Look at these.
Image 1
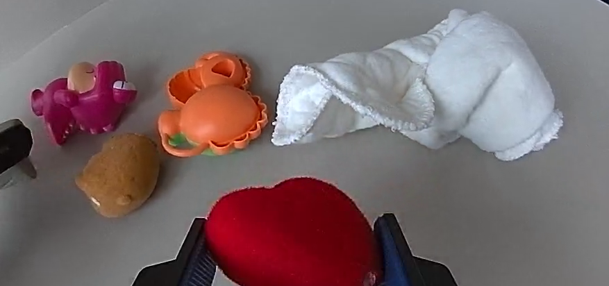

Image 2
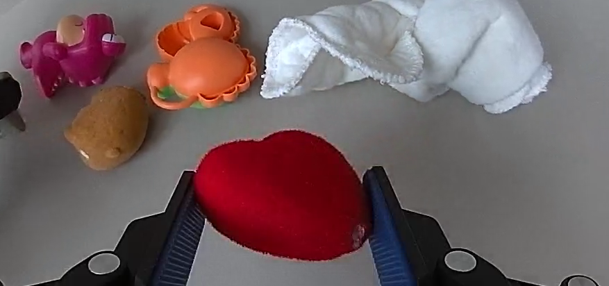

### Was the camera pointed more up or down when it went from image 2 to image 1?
up

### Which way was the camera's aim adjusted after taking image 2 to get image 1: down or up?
up

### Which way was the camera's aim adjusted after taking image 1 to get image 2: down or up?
down

